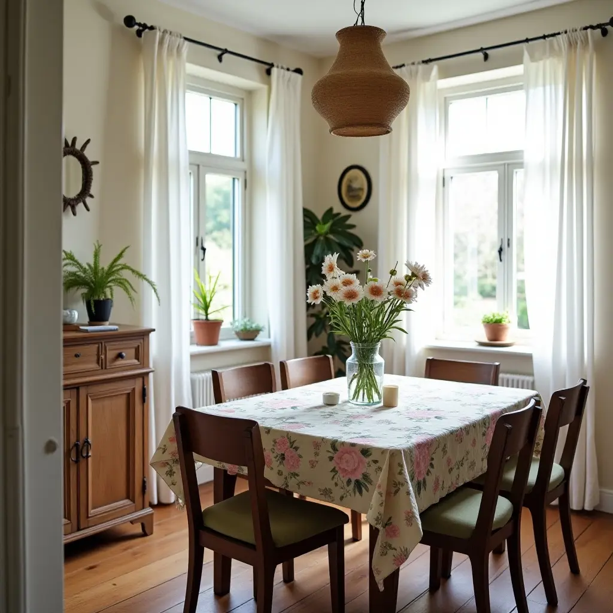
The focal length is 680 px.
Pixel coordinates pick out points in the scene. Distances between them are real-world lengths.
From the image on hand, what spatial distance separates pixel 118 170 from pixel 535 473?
2.64 metres

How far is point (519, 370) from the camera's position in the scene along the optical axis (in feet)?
13.6

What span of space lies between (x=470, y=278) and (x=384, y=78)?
235 centimetres

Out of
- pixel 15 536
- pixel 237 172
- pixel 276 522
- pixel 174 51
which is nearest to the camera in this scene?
pixel 15 536

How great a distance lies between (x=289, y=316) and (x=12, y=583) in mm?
3734

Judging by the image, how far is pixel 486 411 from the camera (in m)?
2.66

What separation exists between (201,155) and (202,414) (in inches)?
103

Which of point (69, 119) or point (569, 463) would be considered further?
point (69, 119)

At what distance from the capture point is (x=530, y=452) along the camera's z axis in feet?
7.86

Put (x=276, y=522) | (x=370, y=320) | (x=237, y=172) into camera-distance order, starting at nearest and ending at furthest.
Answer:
(x=276, y=522) < (x=370, y=320) < (x=237, y=172)

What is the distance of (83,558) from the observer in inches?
123

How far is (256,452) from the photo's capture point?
209 centimetres

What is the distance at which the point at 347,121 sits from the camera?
2.56 meters

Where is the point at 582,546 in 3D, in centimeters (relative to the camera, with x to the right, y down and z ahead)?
(134, 117, 330)

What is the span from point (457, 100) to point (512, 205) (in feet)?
2.71

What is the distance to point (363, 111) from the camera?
2518mm

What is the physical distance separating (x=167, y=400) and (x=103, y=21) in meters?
2.10

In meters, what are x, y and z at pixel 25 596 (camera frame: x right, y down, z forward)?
(-0.37, 0.39, 0.90)

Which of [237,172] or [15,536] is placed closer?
[15,536]

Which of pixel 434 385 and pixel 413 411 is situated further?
pixel 434 385

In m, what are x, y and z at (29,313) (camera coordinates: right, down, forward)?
(-0.37, 0.01, 0.89)

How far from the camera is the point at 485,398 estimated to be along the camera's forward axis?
2.91 meters

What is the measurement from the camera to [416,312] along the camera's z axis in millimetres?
4371
